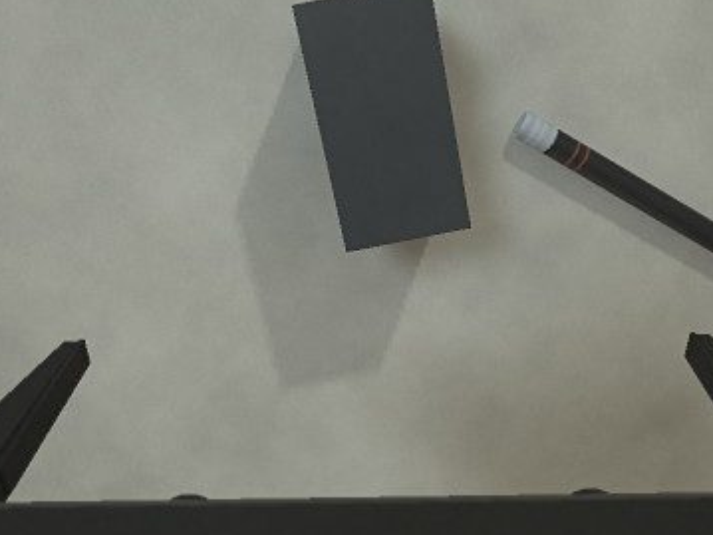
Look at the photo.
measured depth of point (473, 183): 0.26 m
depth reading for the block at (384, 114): 0.20 m
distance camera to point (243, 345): 0.29 m
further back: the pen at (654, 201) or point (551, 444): point (551, 444)
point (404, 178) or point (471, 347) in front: point (404, 178)
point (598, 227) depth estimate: 0.27 m
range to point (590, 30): 0.25 m
